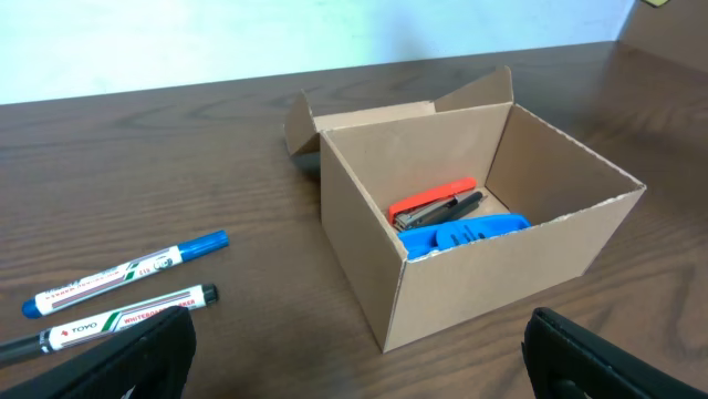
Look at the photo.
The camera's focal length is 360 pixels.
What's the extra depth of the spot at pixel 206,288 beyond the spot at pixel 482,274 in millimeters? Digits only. 37
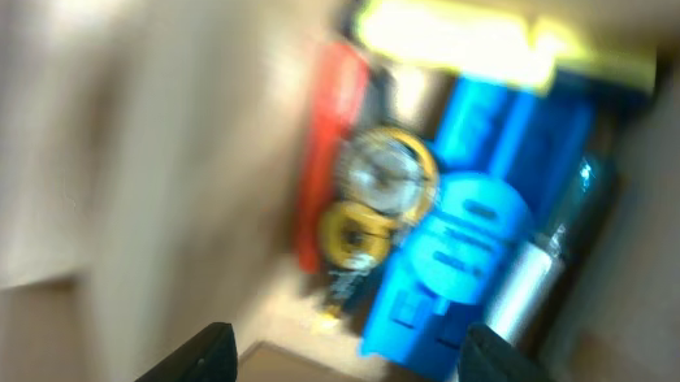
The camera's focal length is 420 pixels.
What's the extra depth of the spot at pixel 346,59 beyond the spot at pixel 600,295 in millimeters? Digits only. 31
